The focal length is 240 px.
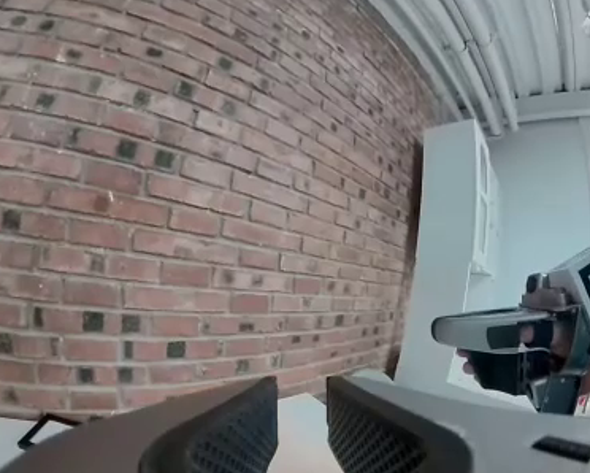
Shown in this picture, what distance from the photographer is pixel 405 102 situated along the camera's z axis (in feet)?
3.682

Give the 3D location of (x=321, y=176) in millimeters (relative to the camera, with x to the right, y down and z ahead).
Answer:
(82, -189, 748)

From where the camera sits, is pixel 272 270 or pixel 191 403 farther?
pixel 272 270

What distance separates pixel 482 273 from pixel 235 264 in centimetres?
146.4

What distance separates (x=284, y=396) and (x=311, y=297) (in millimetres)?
331

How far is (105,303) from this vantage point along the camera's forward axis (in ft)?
1.288

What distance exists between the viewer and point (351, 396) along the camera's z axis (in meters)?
0.082

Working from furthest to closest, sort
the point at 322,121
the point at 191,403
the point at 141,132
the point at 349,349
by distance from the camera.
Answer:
1. the point at 349,349
2. the point at 322,121
3. the point at 141,132
4. the point at 191,403

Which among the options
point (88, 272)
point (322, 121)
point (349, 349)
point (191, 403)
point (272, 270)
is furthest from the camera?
point (349, 349)

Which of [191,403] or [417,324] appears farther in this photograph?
[417,324]

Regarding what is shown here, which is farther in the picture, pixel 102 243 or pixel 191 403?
pixel 102 243

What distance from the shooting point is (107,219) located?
40.2 centimetres

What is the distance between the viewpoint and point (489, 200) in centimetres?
103.6

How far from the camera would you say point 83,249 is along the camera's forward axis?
14.68 inches

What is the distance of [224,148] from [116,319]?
1.479ft

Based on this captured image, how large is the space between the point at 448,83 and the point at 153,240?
2.230 metres

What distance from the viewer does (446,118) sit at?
1.540 m

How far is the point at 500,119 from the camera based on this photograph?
5.330ft

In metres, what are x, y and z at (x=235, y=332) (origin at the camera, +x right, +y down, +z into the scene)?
(-0.153, 0.243, 0.568)

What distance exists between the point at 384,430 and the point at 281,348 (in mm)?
652

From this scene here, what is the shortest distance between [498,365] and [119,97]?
736mm

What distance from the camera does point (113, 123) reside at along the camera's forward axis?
0.403 metres

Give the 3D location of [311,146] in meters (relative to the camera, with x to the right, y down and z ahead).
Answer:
(0.051, -0.278, 0.725)
